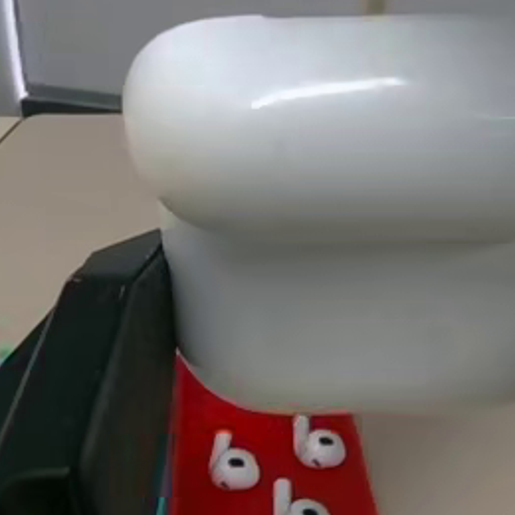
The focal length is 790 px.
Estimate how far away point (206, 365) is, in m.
0.09
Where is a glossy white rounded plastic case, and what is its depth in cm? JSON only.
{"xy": [389, 191], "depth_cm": 7.2}
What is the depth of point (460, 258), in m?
0.08
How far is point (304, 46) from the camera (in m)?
0.08
